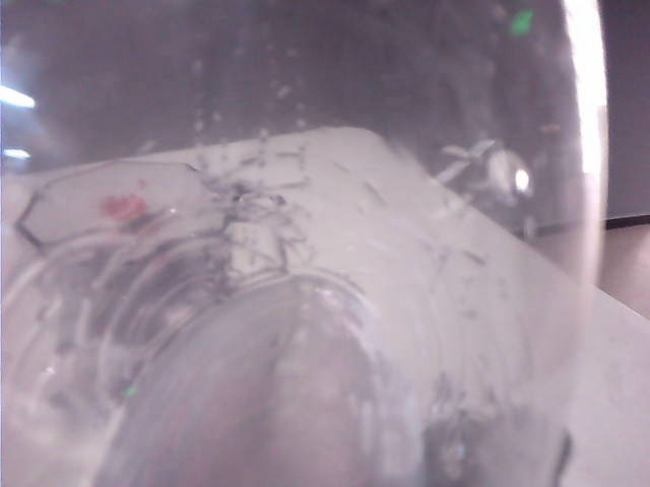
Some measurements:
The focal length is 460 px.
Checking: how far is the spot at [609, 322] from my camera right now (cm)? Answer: Estimated at 32.6 cm.
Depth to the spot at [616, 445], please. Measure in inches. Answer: 9.6 in, roughly.
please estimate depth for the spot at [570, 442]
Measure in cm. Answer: 24.4 cm.
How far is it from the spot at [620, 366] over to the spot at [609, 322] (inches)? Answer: Approximately 1.7 in.
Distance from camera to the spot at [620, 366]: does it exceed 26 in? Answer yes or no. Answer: No
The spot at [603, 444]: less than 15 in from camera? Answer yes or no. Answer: Yes
